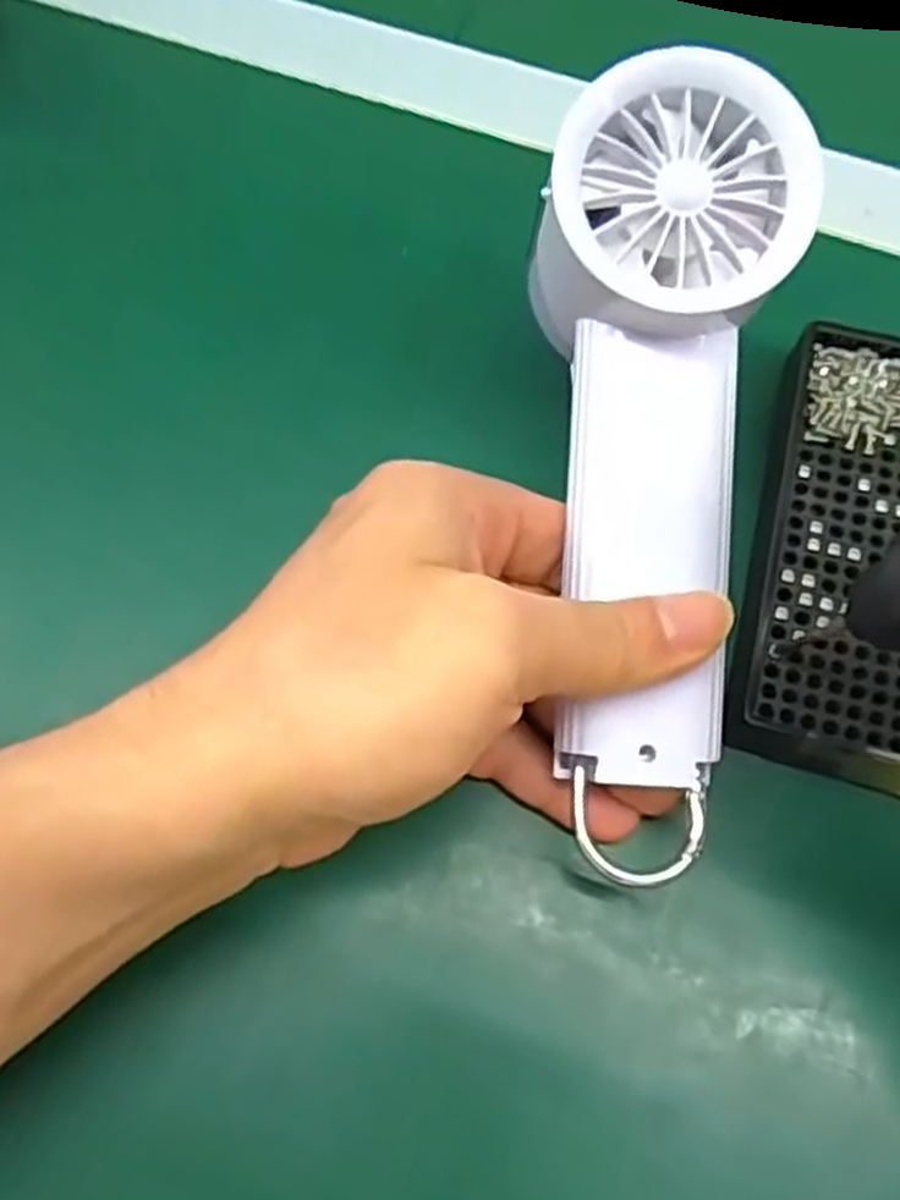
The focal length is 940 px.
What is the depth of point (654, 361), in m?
0.22
